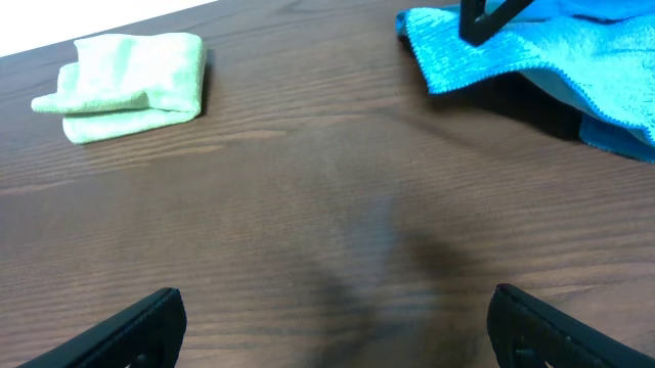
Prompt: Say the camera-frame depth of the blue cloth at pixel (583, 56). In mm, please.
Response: 263 mm from the camera.

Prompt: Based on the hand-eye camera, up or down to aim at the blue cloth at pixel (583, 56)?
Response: Shift up, then it points at the blue cloth at pixel (583, 56).

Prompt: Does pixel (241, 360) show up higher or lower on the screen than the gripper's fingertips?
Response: Pixel (241, 360) is lower in the frame.

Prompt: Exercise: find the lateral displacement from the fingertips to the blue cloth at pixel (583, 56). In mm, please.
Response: About 204 mm right, I think.

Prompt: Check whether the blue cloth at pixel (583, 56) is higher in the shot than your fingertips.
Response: Yes.

